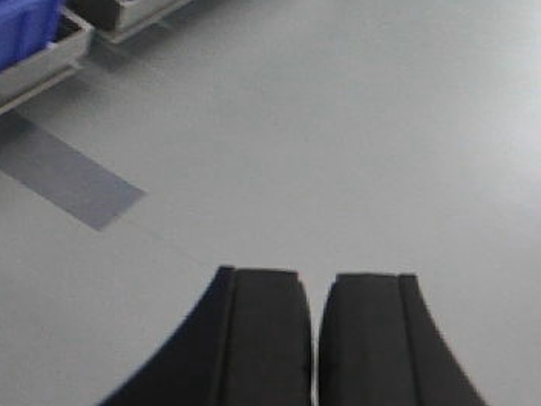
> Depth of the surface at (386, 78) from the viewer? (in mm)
Its depth is about 2045 millimetres.
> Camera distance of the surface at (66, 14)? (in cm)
Approximately 140.7 centimetres.
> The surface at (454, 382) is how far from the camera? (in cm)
10.0 centimetres from the camera.
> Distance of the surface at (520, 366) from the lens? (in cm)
Depth: 144.9 centimetres.
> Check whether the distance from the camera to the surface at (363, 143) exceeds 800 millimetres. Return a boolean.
true
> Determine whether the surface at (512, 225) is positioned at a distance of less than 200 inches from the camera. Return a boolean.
true
